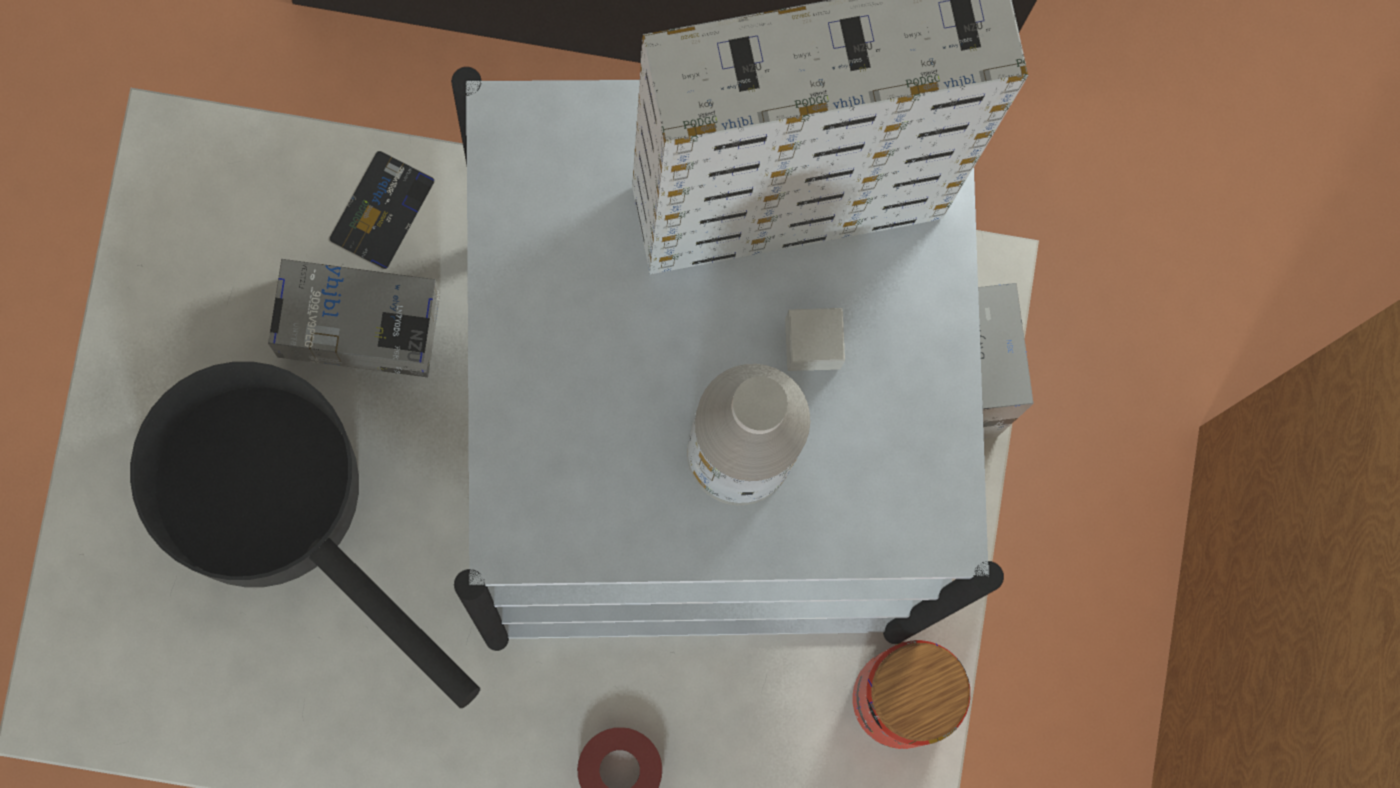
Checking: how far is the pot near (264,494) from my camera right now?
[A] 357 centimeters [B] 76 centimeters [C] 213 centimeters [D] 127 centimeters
[C] 213 centimeters
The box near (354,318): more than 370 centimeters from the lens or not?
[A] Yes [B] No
[B] No
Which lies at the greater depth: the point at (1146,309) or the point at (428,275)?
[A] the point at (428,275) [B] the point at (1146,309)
[B] the point at (1146,309)
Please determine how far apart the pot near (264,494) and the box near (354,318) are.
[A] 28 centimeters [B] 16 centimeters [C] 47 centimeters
[B] 16 centimeters
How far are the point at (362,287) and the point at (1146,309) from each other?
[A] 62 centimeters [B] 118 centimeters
[B] 118 centimeters
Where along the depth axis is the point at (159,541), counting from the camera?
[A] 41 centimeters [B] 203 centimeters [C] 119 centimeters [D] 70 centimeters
[B] 203 centimeters
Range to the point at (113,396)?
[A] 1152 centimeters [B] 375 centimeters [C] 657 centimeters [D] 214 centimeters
[D] 214 centimeters
